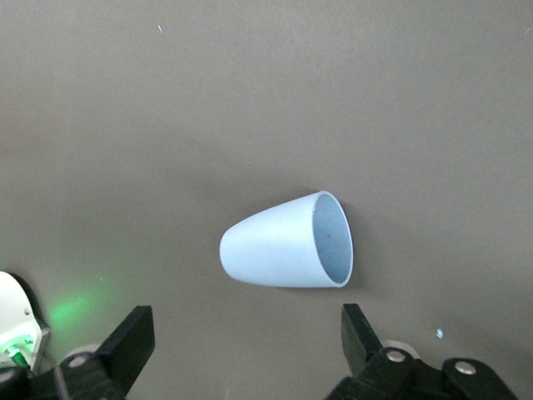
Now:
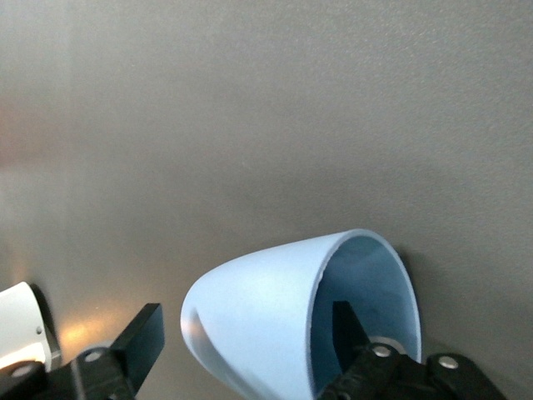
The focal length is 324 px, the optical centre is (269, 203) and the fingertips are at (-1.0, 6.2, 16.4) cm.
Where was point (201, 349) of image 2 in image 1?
[243, 274]
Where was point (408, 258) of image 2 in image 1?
[345, 207]
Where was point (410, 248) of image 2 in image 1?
[346, 201]
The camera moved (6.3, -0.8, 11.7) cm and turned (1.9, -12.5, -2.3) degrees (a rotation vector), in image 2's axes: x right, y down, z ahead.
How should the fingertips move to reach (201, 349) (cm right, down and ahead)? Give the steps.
Same point in image 1: (243, 274)
Lens distortion: small
With the camera's turn undone = (243, 274) rotated by (-1.9, 12.5, 2.3) degrees = (311, 286)
Disparity in x = 311 − 201 = 110 px
Pixels from centre = 311 − 269 = 42 px
Depth = (focal length × move right − pixels from centre × move ahead) ÷ disparity = (324 × 6.3 − 42 × 11.7) ÷ 110 = (2041.2 − 491.4) ÷ 110 = 1549.8 ÷ 110 = 14.1 cm
Right of the camera = (x − centre x) × depth ÷ focal length = (201 − 269) × 14.1 ÷ 324 = -3.0 cm
Down from the camera = (y − centre y) × depth ÷ focal length = (349 − 203) × 14.1 ÷ 324 = 6.4 cm
Offset = (right, down, depth) − fingertips = (-3.0, 6.4, 14.1) − (-1.0, 6.2, 16.4) = (-2.0, 0.2, -2.3) cm
Between the fingers? yes
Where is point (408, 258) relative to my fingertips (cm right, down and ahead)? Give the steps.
Same point in image 1: (345, 207)
Lens distortion: small
With the camera's turn undone = (345, 207) rotated by (-1.9, 12.5, 2.3) degrees = (425, 223)
Disparity in y = 223 − 258 = -35 px
Pixels from centre = 223 − 203 = 20 px
Depth = (focal length × move down − pixels from centre × move ahead) ÷ disparity = (324 × (-0.8) − 20 × 11.7) ÷ (-35) = (-259.2 − 234) ÷ (-35) = -493.2 ÷ (-35) = 14.1 cm
Right of the camera = (x − centre x) × depth ÷ focal length = (408 − 269) × 14.1 ÷ 324 = 6.0 cm
Down from the camera = (y − centre y) × depth ÷ focal length = (258 − 203) × 14.1 ÷ 324 = 2.4 cm
Offset = (right, down, depth) − fingertips = (6.0, 2.4, 14.1) − (-1.0, 6.2, 16.4) = (7.0, -3.8, -2.3) cm
Between the fingers? no
